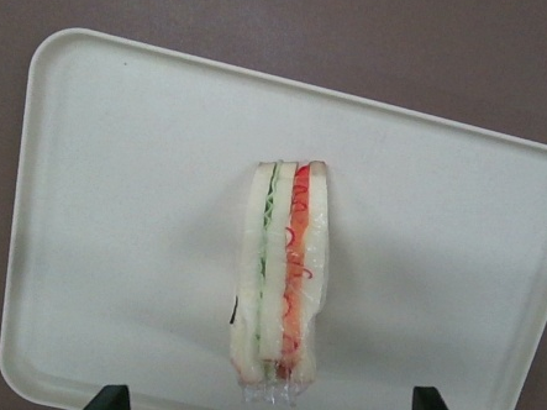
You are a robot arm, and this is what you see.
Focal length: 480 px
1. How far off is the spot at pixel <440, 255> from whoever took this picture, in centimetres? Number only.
32.7
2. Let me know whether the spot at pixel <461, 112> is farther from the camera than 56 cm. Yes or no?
No.
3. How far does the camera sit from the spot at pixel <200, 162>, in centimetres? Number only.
33.1
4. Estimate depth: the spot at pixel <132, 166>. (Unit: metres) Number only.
0.335
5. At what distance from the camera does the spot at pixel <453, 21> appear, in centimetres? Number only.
30.7
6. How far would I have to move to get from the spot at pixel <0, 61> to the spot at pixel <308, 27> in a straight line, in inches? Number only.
7.9
